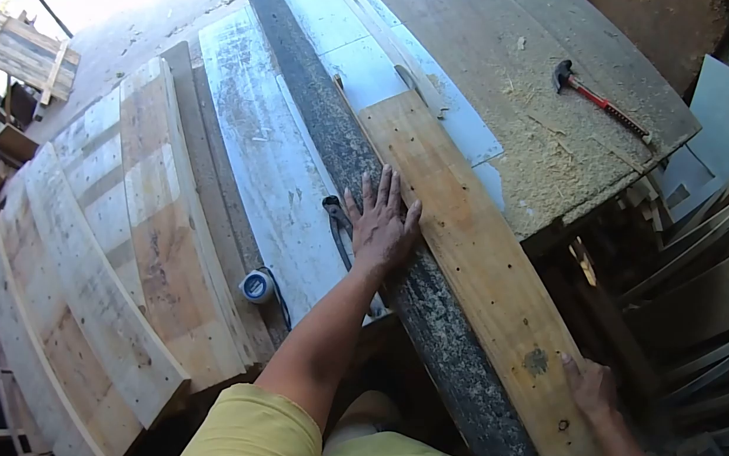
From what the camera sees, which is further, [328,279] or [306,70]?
[306,70]

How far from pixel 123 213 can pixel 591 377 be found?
2.869 ft

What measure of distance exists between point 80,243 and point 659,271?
68.54 inches

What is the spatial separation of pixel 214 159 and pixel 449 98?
50.8 centimetres

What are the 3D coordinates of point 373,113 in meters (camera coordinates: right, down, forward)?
(0.016, -0.220, 0.685)

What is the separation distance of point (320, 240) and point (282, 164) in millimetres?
177

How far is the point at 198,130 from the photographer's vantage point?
2.501 feet

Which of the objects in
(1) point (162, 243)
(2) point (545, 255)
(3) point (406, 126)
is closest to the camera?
(1) point (162, 243)

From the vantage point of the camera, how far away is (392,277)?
1.877 feet

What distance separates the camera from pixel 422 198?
2.012 ft

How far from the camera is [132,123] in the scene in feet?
2.244

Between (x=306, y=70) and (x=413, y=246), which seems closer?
(x=413, y=246)

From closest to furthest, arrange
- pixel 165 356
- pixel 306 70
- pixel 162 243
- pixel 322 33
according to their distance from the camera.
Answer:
pixel 165 356
pixel 162 243
pixel 306 70
pixel 322 33

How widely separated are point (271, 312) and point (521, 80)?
692 mm

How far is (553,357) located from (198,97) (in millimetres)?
942

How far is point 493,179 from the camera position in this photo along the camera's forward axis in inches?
24.84

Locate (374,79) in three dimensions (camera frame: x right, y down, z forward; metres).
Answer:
(0.019, -0.315, 0.736)

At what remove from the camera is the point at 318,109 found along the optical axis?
2.309 feet

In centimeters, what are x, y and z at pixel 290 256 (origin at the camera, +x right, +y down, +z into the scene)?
(-13.1, 4.9, 63.4)

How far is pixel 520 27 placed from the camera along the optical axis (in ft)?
2.479

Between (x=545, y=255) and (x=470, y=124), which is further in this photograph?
(x=545, y=255)

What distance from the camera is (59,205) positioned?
1.972ft

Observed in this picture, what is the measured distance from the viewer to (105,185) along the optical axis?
0.633 meters
